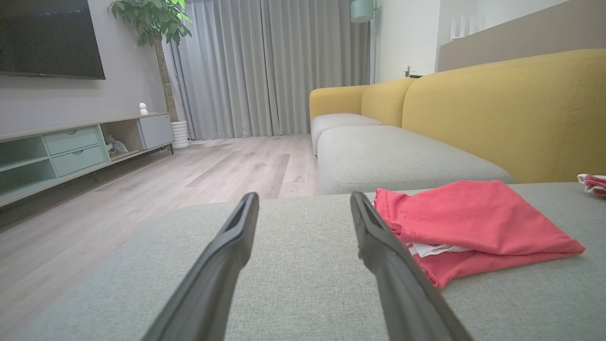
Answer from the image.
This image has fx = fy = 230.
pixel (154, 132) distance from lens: 2.38 m
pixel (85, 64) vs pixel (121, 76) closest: Pixel (85, 64)
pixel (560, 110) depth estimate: 0.58 m
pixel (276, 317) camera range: 0.21 m
